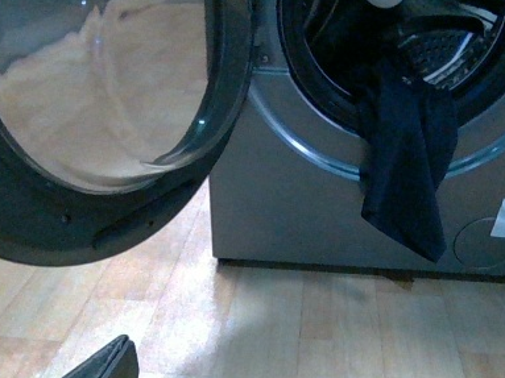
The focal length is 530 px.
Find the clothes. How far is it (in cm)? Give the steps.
Pixel: (405, 161)
Endpoints: (368, 151), (450, 162)
Span in the image = sqrt((450 - 368)^2 + (162 - 151)^2) = 83 px
True span: about 13.8 cm
Depth = focal length * true span / span in the image = 530 * 13.8 / 83 = 88.1 cm
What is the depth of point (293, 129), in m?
0.881
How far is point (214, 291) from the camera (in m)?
0.982
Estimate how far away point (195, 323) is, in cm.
90.9
